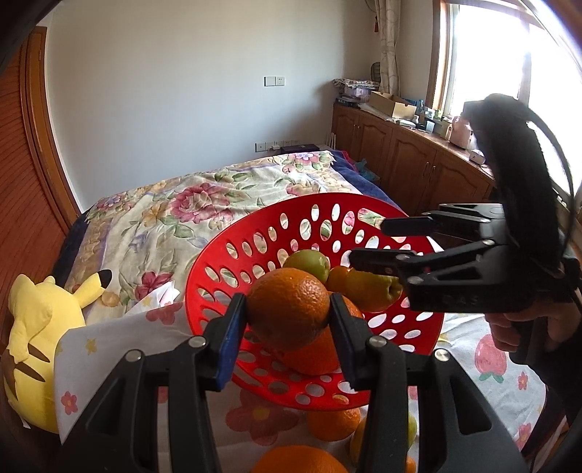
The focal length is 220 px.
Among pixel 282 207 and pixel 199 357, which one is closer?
pixel 199 357

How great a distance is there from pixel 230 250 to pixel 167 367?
0.583 ft

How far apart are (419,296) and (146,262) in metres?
0.763

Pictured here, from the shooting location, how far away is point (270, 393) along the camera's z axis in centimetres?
11.5

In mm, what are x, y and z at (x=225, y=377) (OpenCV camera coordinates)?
(-24, 50, 70)

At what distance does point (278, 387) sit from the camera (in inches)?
5.32

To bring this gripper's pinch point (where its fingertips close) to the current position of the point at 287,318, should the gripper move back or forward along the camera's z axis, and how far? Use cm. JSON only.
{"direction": "back", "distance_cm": 3.1}

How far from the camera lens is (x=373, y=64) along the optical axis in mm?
1553

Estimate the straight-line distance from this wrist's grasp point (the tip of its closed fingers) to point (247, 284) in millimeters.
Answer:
121

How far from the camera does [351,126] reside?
167.3 cm

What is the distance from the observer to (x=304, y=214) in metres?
0.281

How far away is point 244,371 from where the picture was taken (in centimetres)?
13.9

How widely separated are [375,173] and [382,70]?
946 mm

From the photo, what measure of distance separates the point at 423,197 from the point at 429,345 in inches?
54.94

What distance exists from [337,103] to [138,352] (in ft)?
7.142

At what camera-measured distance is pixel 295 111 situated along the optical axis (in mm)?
1731

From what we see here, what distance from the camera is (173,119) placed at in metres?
1.381

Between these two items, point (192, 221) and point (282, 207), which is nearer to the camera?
point (282, 207)

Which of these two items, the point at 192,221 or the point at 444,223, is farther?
the point at 192,221

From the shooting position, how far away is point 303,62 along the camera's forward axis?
142.2cm

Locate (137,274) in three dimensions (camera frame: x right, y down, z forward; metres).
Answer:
(-0.486, 0.107, 0.592)

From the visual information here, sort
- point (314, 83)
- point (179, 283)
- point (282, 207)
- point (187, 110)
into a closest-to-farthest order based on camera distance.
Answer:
point (282, 207), point (179, 283), point (187, 110), point (314, 83)

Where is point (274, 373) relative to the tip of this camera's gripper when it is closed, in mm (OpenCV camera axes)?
(-12, 73, 28)

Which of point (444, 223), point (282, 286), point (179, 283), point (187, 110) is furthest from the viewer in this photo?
point (187, 110)

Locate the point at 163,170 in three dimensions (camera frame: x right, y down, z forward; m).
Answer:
(-1.069, -0.601, 1.612)

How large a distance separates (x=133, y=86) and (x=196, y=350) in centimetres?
188.5

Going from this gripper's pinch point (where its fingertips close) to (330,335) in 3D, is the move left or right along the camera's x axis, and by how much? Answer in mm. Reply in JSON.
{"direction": "right", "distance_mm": 32}
